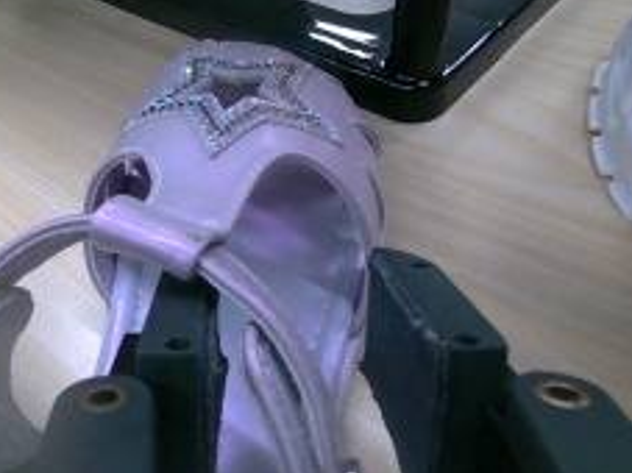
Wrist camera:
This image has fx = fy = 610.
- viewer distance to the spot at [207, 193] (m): 0.092
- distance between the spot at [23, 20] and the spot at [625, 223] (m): 0.245
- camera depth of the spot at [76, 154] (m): 0.195
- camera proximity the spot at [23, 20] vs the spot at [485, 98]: spot at [485, 98]
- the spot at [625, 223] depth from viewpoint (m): 0.170
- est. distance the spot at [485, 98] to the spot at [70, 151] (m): 0.138
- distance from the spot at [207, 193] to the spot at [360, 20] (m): 0.148
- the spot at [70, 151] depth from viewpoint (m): 0.196
